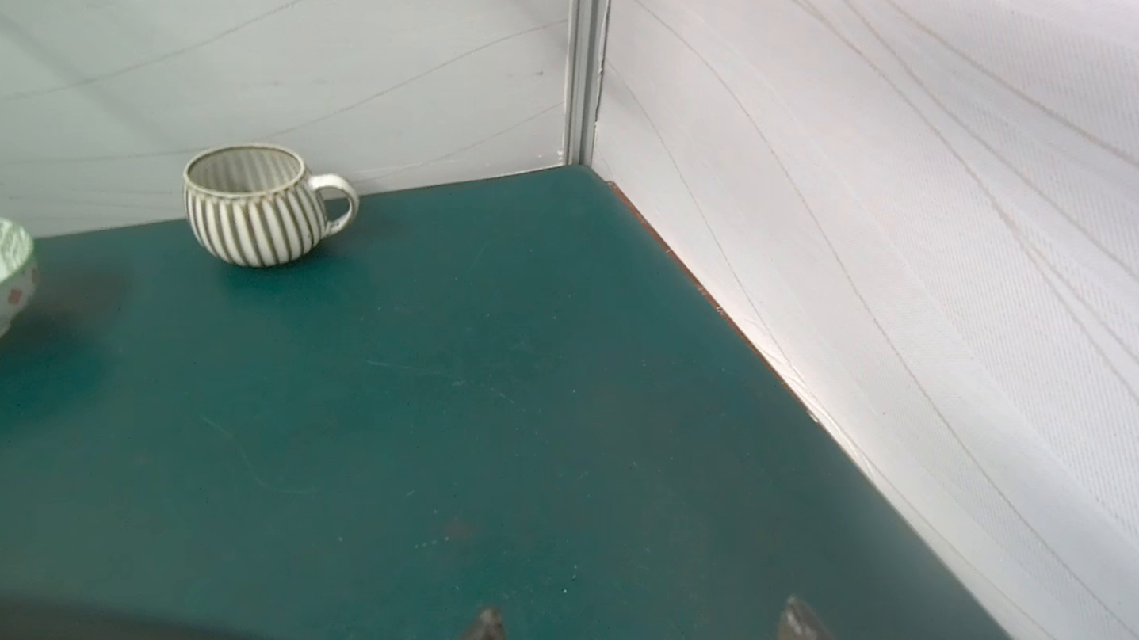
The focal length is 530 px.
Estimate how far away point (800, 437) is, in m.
0.48
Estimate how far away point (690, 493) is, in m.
0.42
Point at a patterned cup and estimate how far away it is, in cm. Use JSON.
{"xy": [248, 224], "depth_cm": 46.9}
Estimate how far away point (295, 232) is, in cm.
49.2
